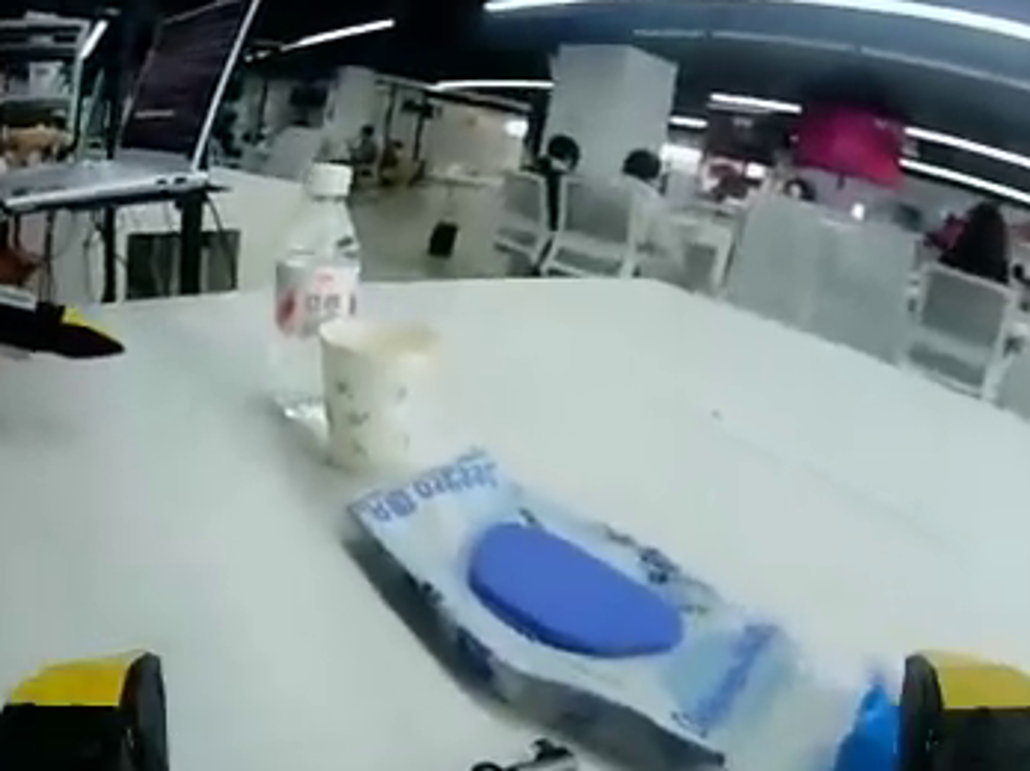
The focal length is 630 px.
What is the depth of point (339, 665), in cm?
23.2
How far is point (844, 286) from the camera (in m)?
1.399
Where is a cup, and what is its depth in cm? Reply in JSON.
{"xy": [381, 360], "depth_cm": 35.3}
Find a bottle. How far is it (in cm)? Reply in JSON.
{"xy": [316, 292], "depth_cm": 39.6}
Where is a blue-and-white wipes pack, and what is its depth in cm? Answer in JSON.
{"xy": [577, 624], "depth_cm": 25.2}
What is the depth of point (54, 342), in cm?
31.5
